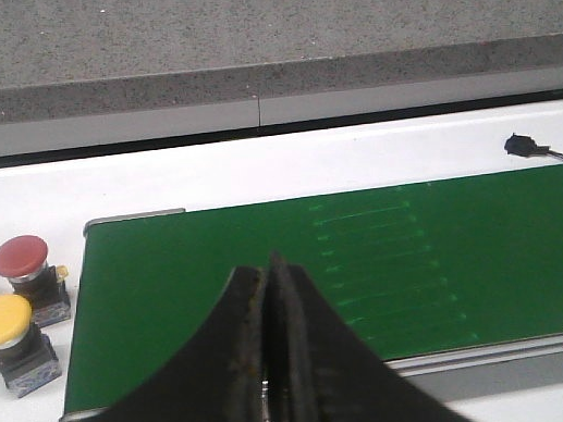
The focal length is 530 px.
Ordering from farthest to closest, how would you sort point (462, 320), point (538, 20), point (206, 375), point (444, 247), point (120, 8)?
point (120, 8), point (538, 20), point (444, 247), point (462, 320), point (206, 375)

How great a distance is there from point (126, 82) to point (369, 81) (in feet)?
0.83

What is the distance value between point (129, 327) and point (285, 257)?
0.12m

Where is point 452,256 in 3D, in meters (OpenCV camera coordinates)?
(0.123, 0.032, 0.393)

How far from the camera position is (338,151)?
0.58m

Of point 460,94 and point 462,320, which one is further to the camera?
point 460,94

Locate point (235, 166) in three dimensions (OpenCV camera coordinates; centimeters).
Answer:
(-4.9, -4.7, 56.8)

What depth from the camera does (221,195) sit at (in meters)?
0.54

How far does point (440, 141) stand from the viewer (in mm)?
592

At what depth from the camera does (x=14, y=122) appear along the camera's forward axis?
21.02 inches

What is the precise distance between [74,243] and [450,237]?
330 millimetres

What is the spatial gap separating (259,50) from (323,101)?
94 mm

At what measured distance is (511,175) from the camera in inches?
17.59

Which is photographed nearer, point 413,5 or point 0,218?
point 0,218

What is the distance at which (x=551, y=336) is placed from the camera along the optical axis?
351mm

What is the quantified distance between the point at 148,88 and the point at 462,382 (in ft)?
1.26

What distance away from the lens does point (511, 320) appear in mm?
358

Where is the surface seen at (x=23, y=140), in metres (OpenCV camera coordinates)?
(-0.274, -0.074, 0.559)

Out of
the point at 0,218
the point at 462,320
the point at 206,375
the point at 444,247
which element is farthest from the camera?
the point at 0,218

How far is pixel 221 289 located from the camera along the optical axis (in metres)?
0.38

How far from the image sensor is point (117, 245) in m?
0.40

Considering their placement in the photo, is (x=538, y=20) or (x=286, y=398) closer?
(x=286, y=398)

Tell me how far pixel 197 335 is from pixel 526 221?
0.38 m
